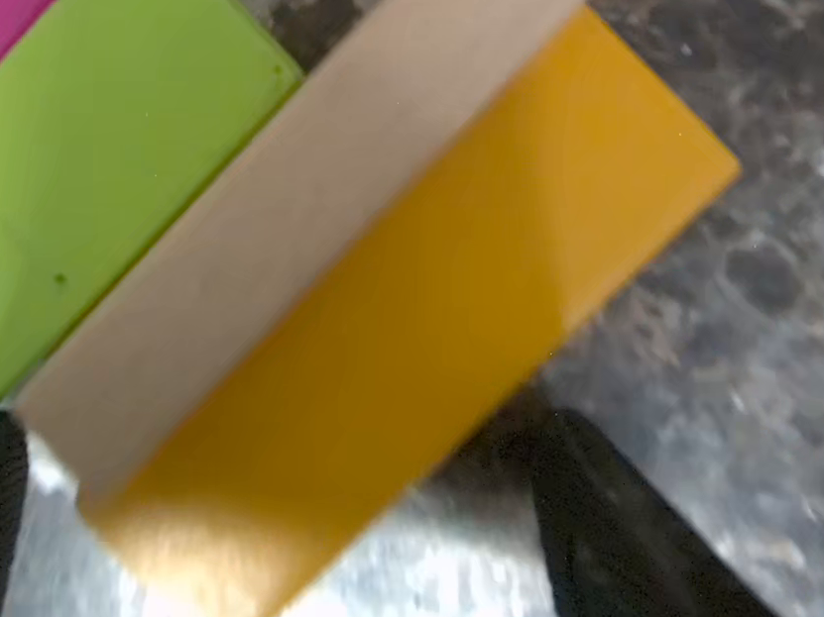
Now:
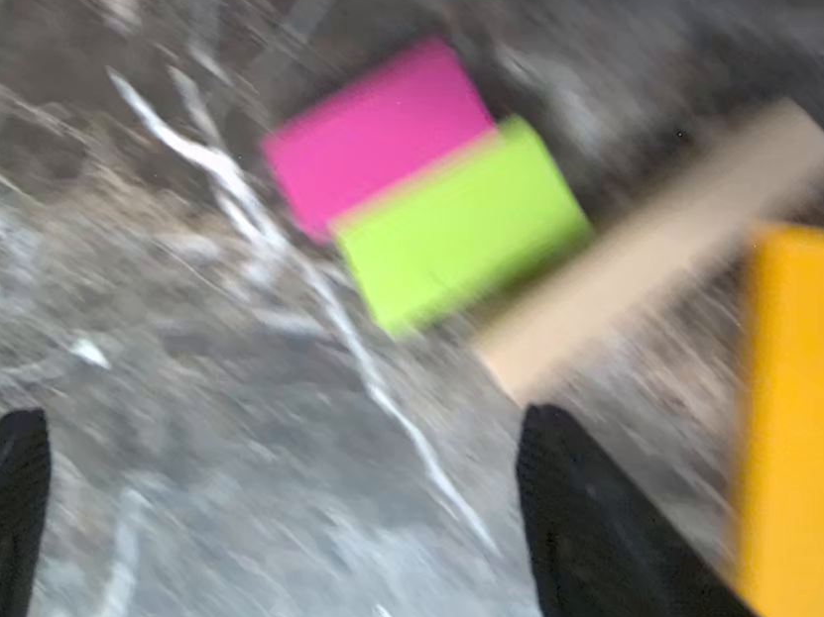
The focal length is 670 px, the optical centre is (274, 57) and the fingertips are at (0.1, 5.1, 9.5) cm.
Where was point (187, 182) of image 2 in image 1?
out of view
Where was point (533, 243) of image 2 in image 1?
[215, 143]
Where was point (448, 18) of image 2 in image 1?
out of view
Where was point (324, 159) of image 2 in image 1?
out of view
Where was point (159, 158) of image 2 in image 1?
out of view
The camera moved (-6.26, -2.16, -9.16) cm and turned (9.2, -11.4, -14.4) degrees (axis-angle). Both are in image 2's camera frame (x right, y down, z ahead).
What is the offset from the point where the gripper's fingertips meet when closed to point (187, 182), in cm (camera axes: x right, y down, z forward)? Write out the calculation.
Match in image 1: out of view, so can't triangulate
Estimated depth ≈ 22.0 cm
Right of the camera ≈ -2.8 cm
Down from the camera ≈ 3.8 cm
From the fingertips = (right, down, depth) - fingertips = (-2.8, 3.8, 22.0) - (0.1, 5.1, 9.5) = (-2.9, -1.3, 12.5) cm
If I closed now, would that point be between the fingertips? no
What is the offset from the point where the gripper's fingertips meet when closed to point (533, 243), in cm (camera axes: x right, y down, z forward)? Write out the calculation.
Match in image 1: (215, 143)
Lens distortion: small
Without the rotation = (215, 143) rotated by (-9.2, 11.4, 14.4) degrees = (314, 253)
Parallax in x = 314 - 533 = -219 px
Pixels from centre = 314 - 274 = 40 px
Depth = (focal length * move right - pixels from centre * move ahead) / parallax = (670 * (-6.26) - 40 * (-9.16)) / (-219) = (-4194.2 - (-366.4)) / (-219) = -3827.8 / (-219) = 17.5 cm
Right of the camera ≈ 6.8 cm
Down from the camera ≈ 4.5 cm
From the fingertips = (right, down, depth) - fingertips = (6.8, 4.5, 17.5) - (0.1, 5.1, 9.5) = (6.7, -0.6, 8.0) cm
If I closed now, would that point be between the fingertips? no
